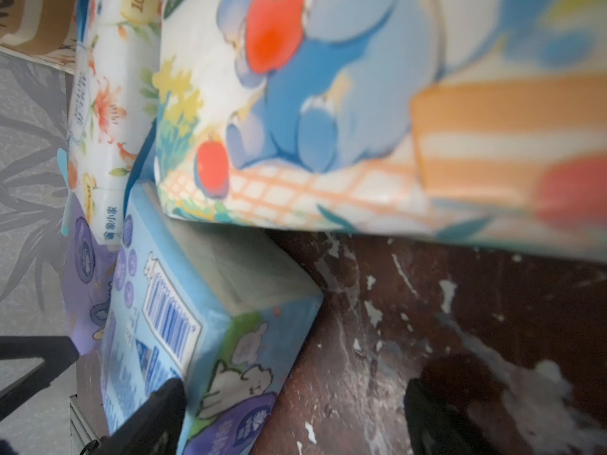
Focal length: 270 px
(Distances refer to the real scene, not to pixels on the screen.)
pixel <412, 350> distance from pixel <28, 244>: 783 mm.
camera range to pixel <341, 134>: 48 mm.
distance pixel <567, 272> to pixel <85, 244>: 252 mm.
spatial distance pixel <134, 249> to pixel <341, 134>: 111 mm.
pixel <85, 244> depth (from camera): 188 mm.
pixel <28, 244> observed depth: 561 mm.
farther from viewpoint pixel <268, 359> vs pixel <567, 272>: Pixel <268, 359>.
